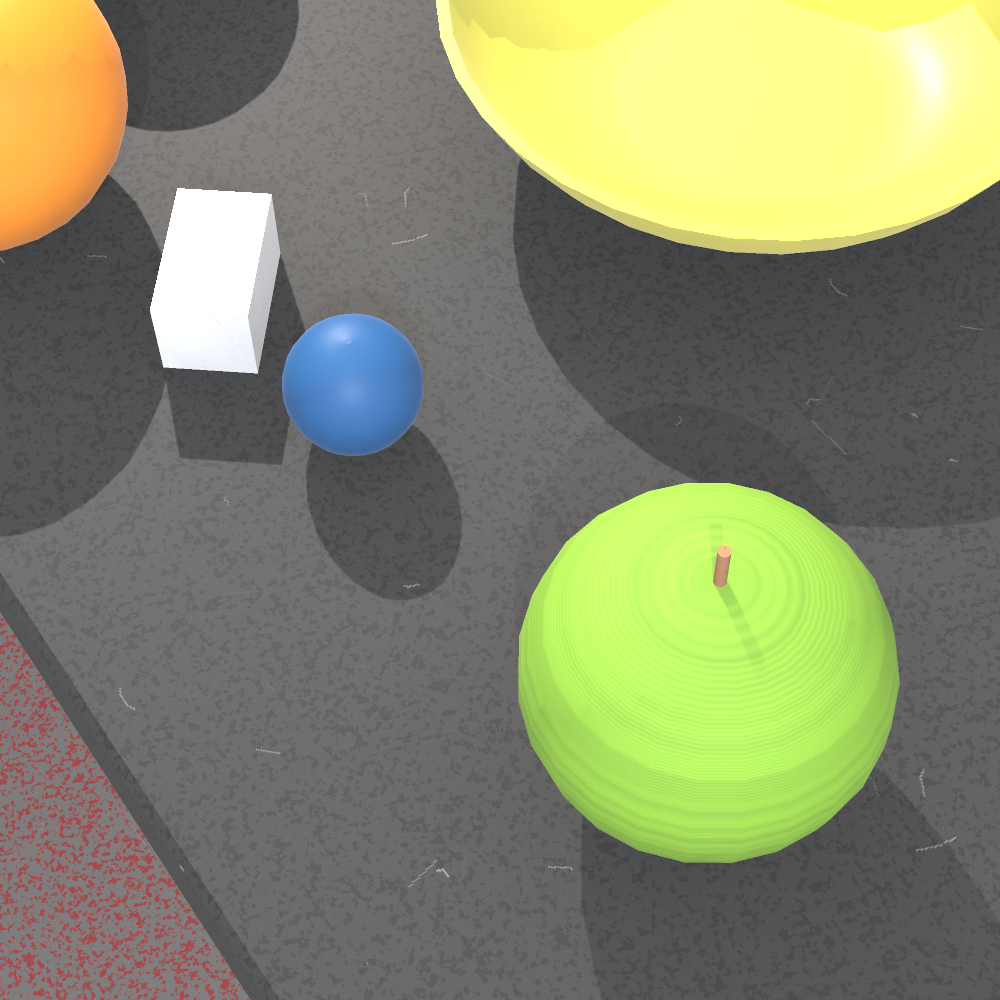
Please verify whether the lens is less than 30 centimeters from the surface at (x=161, y=189). nope
Tell me: the surface at (x=665, y=581) or the block at (x=216, y=281), which is nearer the camera? the surface at (x=665, y=581)
The surface at (x=741, y=7) — depth in cm? about 54.7 centimeters
Which sits further from the lens, the surface at (x=770, y=545) or the ball at (x=353, y=384)? the ball at (x=353, y=384)
From where this photo was taken, how far away is the surface at (x=385, y=358) in cm? about 45.4 centimeters
